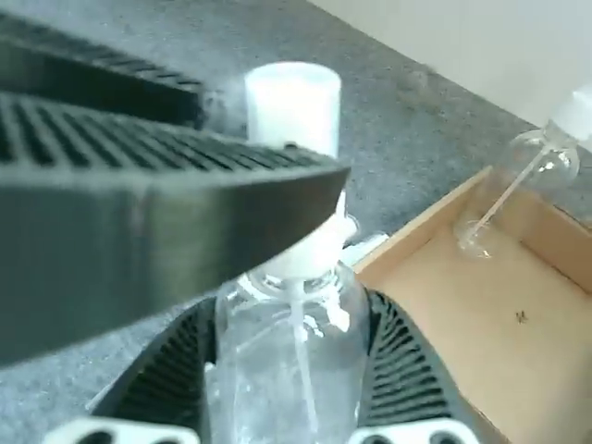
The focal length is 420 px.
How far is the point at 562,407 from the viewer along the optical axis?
0.803 feet

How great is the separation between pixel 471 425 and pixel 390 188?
0.923ft

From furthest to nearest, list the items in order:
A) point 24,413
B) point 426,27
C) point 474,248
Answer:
point 426,27, point 474,248, point 24,413

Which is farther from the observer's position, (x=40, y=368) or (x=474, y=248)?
(x=474, y=248)

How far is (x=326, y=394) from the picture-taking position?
11.6 centimetres

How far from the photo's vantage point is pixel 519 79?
394 millimetres

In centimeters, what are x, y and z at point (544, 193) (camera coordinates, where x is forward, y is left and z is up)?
(25.5, -14.5, 1.7)

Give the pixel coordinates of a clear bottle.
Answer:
(286,361)

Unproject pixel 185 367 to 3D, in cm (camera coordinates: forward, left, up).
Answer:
(9.2, 2.7, -3.2)

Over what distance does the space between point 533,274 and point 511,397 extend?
98 mm

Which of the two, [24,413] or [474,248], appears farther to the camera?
[474,248]

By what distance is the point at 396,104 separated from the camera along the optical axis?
431mm

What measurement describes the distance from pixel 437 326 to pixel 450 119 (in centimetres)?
24.0

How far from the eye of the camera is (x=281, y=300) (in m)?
0.110

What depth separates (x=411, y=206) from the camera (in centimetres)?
33.8

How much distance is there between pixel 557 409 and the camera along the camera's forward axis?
0.244m

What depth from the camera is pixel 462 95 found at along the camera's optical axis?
1.474 ft

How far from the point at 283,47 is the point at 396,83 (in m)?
0.135
